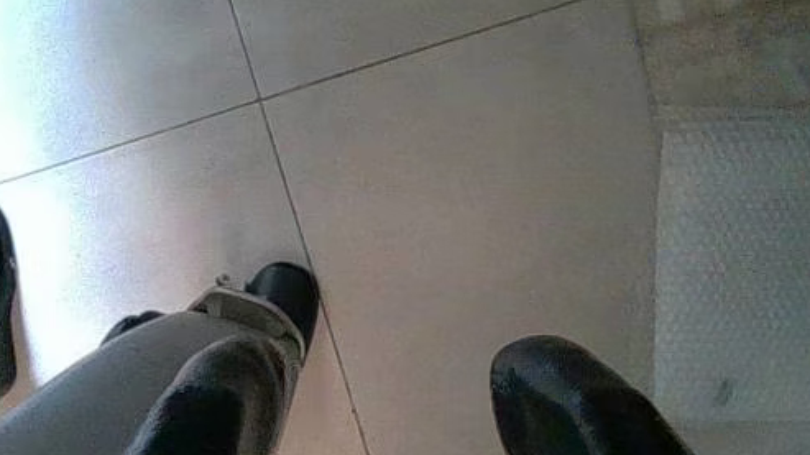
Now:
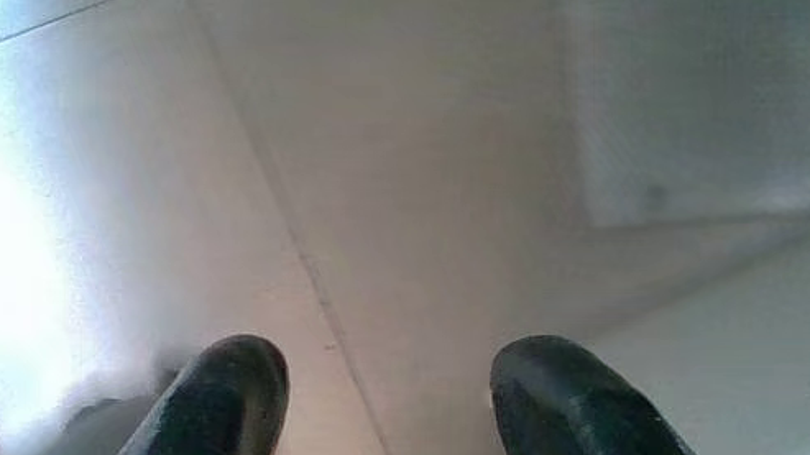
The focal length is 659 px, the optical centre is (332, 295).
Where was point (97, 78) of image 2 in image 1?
[163, 215]
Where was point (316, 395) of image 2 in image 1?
out of view
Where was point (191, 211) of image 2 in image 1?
hidden
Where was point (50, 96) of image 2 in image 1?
[114, 230]
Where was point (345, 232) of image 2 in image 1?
[398, 394]
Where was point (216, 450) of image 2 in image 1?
on the gripper
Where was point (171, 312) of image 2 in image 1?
hidden
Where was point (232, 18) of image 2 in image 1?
[306, 164]
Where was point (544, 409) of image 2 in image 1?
on the gripper
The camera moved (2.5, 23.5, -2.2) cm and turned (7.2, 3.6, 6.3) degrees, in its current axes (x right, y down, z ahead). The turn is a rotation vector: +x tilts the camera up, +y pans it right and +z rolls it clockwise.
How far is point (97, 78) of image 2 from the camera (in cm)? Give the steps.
Same point in image 1: (163, 215)
Lens distortion: small
Without the rotation = (163, 215) rotated by (-7.2, -3.6, -6.3) degrees = (116, 319)
Shift in y = 319 - 78 = 241 px
Pixels from centre = 319 - 295 = 24 px
Depth = (focal length × move down - pixels from centre × move ahead) / shift = (659 × 23.5 - 24 × (-2.2)) / 241 = (15486.5 - (-52.8)) / 241 = 15539.3 / 241 = 64.5 cm
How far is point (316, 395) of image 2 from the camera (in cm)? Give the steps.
Same point in image 1: out of view, so can't triangulate
Estimated depth ≈ 65.7 cm
